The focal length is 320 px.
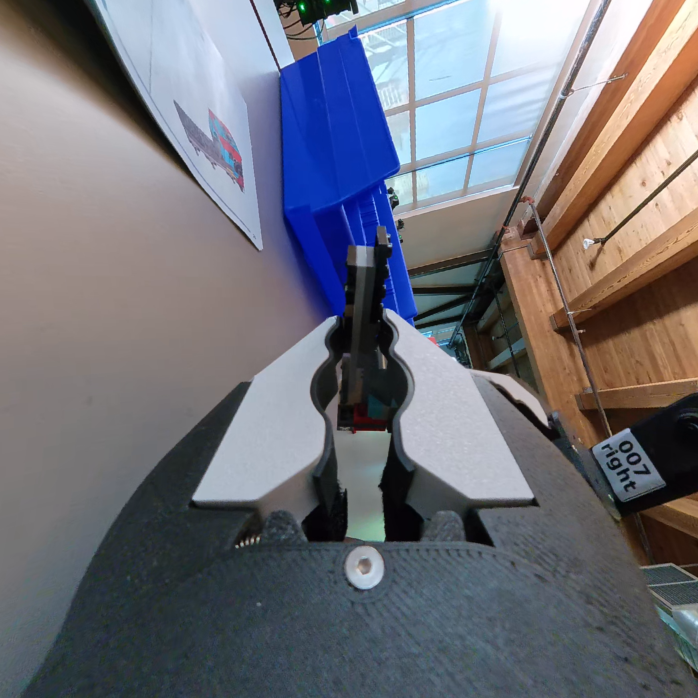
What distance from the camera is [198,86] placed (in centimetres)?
17.7

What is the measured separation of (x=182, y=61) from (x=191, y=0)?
0.07 metres

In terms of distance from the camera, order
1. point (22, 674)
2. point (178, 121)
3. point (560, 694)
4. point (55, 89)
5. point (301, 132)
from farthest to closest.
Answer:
point (301, 132), point (178, 121), point (55, 89), point (22, 674), point (560, 694)

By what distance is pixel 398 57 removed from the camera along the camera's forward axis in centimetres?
261.7

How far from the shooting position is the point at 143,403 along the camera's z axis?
0.10 m

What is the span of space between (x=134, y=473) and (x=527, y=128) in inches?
180.26

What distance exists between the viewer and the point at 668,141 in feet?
8.71

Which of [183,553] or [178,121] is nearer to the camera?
[183,553]

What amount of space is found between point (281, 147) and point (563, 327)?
5371 millimetres

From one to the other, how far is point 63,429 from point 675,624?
399.7 cm

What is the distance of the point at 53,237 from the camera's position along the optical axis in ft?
0.28

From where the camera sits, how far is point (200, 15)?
203 millimetres

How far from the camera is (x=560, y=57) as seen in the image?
273.9 centimetres

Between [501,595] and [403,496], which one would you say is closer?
[501,595]

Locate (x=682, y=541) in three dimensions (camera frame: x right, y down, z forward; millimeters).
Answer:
(3617, 2092, 3302)

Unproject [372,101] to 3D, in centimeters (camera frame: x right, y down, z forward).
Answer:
(2.4, -23.3, 30.6)

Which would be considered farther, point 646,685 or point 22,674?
point 22,674

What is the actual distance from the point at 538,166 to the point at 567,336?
242.1 centimetres

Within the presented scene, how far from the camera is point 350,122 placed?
0.30m

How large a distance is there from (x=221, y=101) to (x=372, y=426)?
0.22 metres

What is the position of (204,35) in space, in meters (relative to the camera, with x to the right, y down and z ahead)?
(-0.085, -0.187, 0.198)

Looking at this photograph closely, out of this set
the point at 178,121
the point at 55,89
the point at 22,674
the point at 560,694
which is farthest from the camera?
the point at 178,121

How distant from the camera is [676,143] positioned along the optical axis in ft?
8.52
